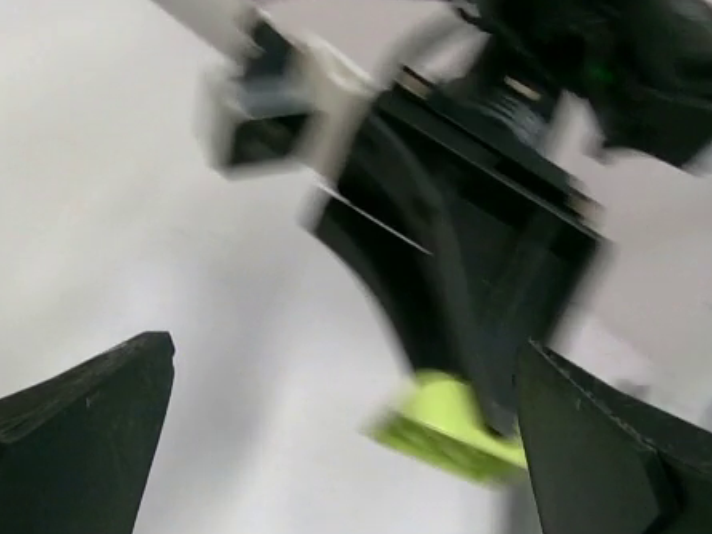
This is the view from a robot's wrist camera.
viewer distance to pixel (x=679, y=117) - 27.5 cm
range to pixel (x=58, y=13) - 63.0 cm
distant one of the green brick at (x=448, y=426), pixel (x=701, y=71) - pixel (x=701, y=71)
